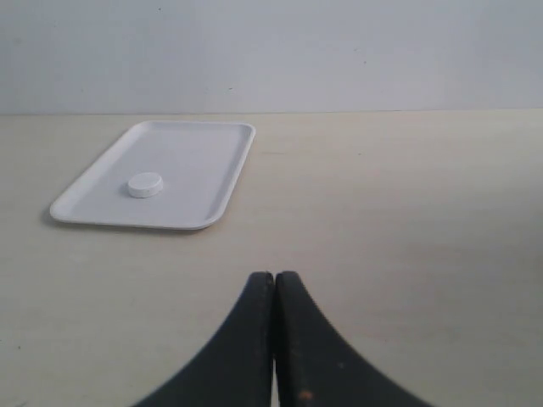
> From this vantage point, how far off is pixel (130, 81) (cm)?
Roughly 68.5 cm
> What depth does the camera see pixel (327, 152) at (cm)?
Roughly 57.1 cm
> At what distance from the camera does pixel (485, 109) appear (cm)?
Roughly 66.5 cm
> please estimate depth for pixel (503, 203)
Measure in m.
Roughly 0.462 m
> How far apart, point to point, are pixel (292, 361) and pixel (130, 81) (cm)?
Roughly 68.4 cm
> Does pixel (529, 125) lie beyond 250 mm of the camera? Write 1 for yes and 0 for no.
1
